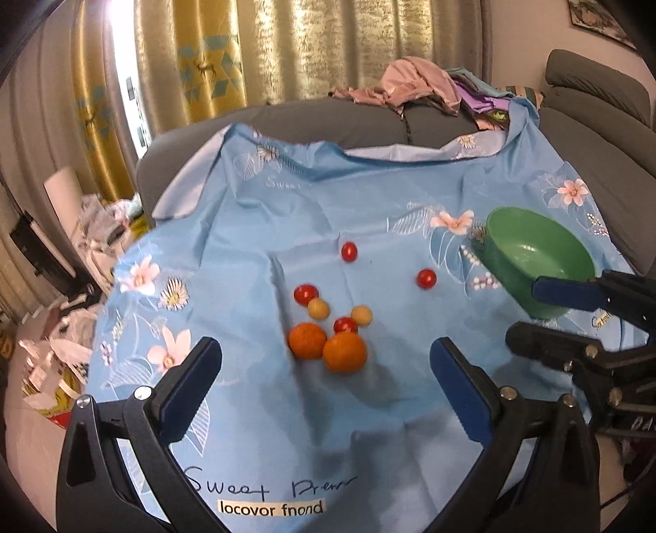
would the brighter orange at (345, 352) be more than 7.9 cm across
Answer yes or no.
no
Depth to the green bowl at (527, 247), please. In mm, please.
350 mm from the camera.
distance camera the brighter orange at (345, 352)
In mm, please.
I'd estimate 230 mm.
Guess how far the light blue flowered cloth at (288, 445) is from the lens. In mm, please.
It's 189 mm away.
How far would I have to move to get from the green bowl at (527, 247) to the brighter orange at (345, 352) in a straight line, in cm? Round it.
That's roughly 38 cm.
